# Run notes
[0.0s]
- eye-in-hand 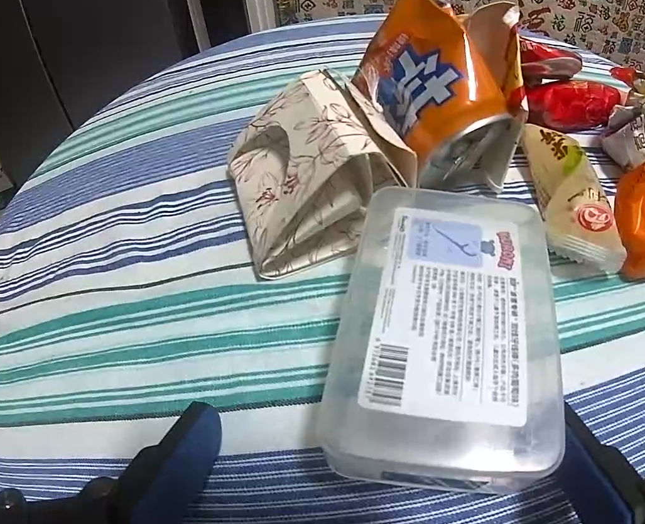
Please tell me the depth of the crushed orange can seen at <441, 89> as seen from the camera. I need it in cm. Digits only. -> 13.1
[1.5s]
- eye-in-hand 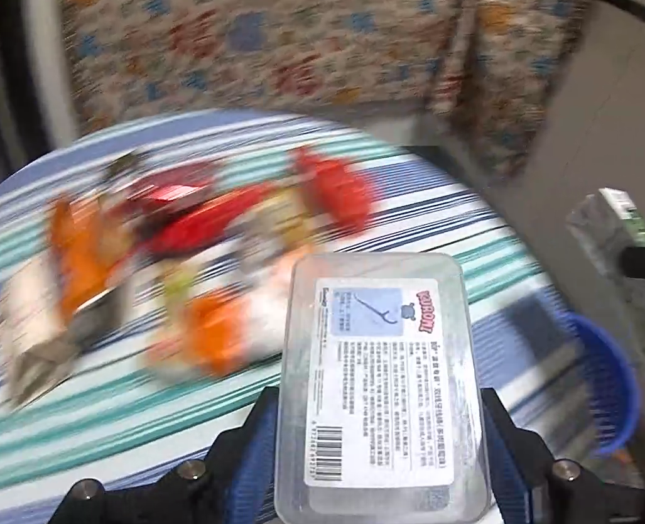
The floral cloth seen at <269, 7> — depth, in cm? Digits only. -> 72.2
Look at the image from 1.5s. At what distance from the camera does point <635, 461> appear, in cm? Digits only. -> 54.7
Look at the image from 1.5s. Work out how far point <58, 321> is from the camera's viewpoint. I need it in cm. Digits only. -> 20.5
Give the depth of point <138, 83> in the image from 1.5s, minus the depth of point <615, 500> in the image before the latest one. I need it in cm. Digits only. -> 71.2
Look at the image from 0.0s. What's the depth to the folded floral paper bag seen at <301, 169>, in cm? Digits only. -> 14.1
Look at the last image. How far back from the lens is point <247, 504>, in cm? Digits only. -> 7.3
